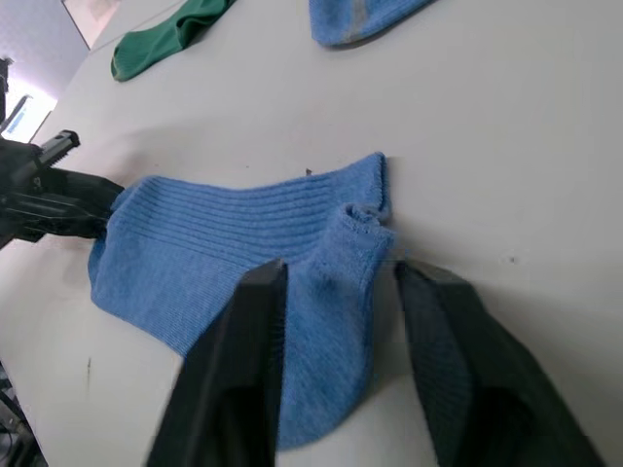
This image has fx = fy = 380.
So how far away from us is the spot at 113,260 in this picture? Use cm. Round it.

Roughly 22 cm

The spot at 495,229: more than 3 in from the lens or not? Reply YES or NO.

YES

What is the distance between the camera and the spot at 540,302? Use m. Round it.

Roughly 0.09 m

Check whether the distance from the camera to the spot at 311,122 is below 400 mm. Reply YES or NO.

YES

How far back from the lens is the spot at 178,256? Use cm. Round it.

Roughly 19 cm

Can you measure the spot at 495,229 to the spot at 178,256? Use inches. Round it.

Roughly 6 in

